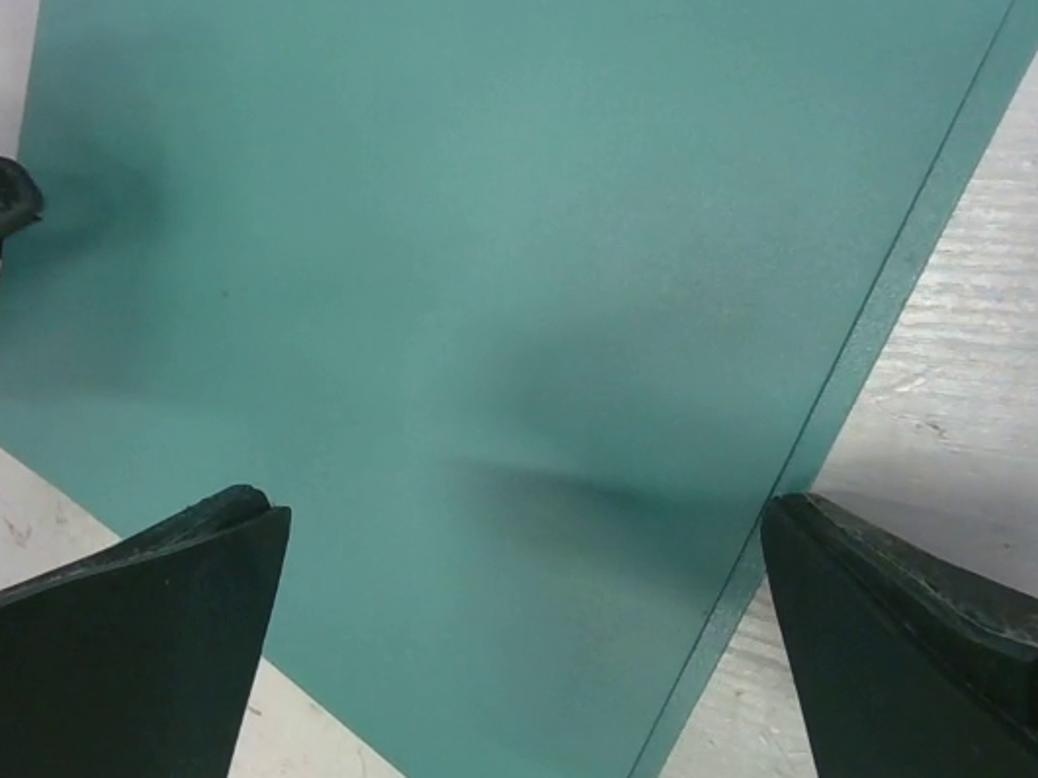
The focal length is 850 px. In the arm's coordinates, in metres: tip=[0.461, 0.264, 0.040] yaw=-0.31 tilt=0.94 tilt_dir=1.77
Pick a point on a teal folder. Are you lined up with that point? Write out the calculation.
Teal folder: at (462, 272)
Going straight down, the gripper lands at: (595, 484)
Gap right in the image ≈ -0.033 m
Gap up in the image ≈ 0.043 m
Image right, in the arm's axes = (cos(yaw), sin(yaw)) = (cos(-0.31), sin(-0.31)) = (0.952, -0.305)
Image up, in the arm's axes = (-sin(yaw), cos(yaw)) = (0.305, 0.952)
Move = gap right · image right + gap up · image up = -0.033 · (0.952, -0.305) + 0.043 · (0.305, 0.952) = (-0.018, 0.051) m
Target = tip + move = (0.461, 0.264) + (-0.018, 0.051) = (0.443, 0.315) m
Distance to move = √((-0.018)² + 0.051²) = 0.054 m
Lined up (within 0.02 m)? 0.054 ≥ 0.02, so no
